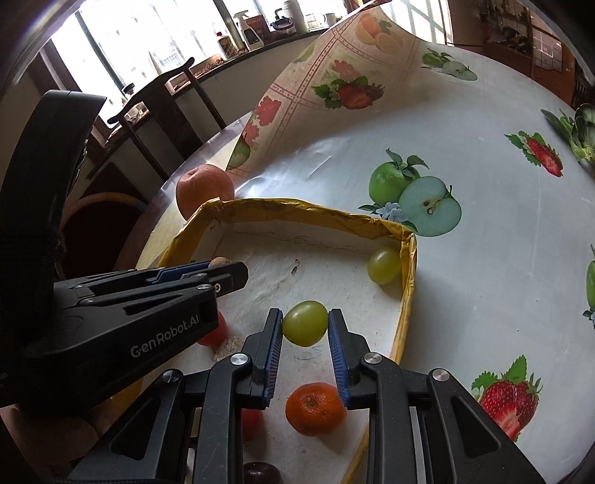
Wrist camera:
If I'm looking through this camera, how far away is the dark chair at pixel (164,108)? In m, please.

0.697 metres

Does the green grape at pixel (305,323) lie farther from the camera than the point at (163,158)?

no

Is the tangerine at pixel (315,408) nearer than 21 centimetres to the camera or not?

yes

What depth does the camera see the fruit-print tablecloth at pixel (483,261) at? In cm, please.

13.8 centimetres

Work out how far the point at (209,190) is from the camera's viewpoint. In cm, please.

21.7 centimetres

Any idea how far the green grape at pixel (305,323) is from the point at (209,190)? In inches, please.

7.0 inches

